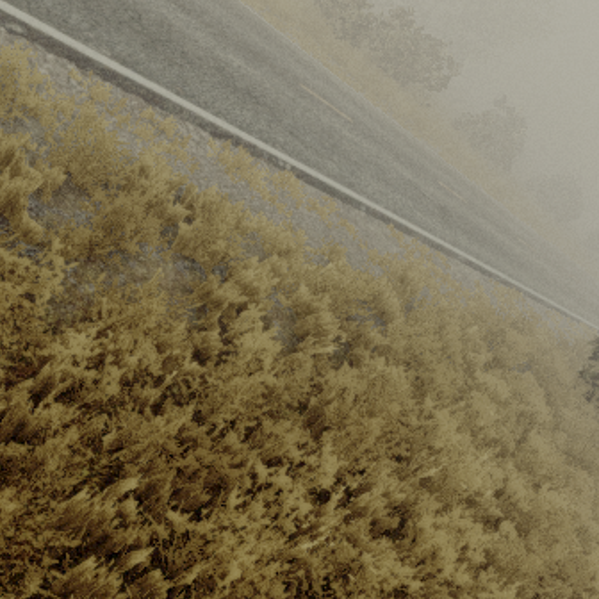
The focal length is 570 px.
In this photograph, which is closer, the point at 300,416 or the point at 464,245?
the point at 300,416

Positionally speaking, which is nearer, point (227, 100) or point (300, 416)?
point (300, 416)

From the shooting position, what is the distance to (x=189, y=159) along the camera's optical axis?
7.41 meters

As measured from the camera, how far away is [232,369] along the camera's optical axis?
5.25m

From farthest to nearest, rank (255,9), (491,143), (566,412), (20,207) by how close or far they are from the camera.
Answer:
(491,143) > (255,9) > (566,412) > (20,207)

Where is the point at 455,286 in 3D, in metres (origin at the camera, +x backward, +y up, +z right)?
(-11.36, 0.27, 3.26)

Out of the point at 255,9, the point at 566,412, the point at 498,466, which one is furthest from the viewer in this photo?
the point at 255,9

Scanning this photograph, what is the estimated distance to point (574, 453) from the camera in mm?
9210

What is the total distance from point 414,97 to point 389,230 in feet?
54.2

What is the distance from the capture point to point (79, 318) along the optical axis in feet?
14.7

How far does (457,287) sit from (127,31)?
23.9ft

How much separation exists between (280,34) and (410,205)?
20.5 ft

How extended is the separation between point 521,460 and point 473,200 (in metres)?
13.0

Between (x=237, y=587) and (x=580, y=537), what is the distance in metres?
6.27

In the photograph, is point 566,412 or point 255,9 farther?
point 255,9

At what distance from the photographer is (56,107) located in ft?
20.2

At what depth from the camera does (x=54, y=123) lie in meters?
5.92

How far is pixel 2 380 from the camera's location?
13.2 feet

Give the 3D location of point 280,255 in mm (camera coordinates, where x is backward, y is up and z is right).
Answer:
(-7179, 531, -169)

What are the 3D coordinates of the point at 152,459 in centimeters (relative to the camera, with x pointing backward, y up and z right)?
(-401, -107, -94)

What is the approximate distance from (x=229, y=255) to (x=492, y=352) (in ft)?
19.2

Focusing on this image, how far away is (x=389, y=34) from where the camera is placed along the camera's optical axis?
23.4 m

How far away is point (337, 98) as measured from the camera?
14.6 metres
